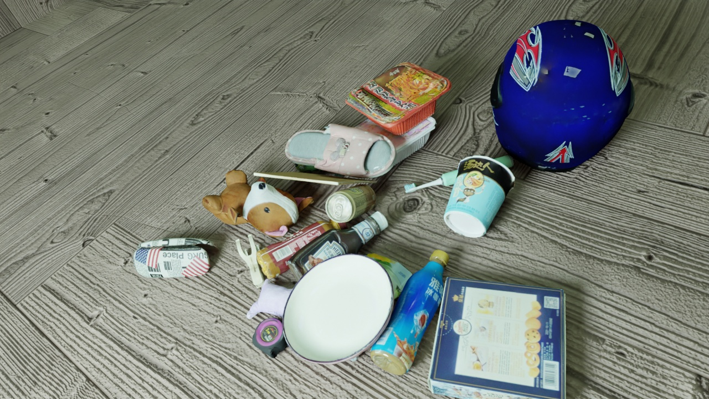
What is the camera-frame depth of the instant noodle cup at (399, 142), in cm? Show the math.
Opposite edges: (355, 127), (435, 127)
True span parallel to the image plane ≈ 17.5 cm
Span in the image = 435 − 355 = 80 px
Focal length ≈ 510 px
Distance = focal length × true span ÷ span in the image = 510 × 17.5 ÷ 80 = 111.6 cm
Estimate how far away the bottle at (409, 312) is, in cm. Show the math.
Opposite edges: (445, 252), (383, 370)
True span parallel to the image plane ≈ 21.4 cm
Span in the image = √((445 − 383)² + (370 − 252)²) = 133 px
Distance = focal length × true span ÷ span in the image = 510 × 21.4 ÷ 133 = 82.1 cm
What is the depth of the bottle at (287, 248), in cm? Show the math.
Opposite edges: (260, 268), (345, 225)
True span parallel to the image plane ≈ 17.9 cm
Span in the image = √((345 − 260)² + (268 − 225)²) = 95 px
Distance = focal length × true span ÷ span in the image = 510 × 17.9 ÷ 95 = 96.1 cm
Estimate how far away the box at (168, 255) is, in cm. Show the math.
Opposite edges: (133, 257), (209, 257)
True span parallel to the image plane ≈ 15.1 cm
Span in the image = 209 − 133 = 76 px
Distance = focal length × true span ÷ span in the image = 510 × 15.1 ÷ 76 = 101.3 cm
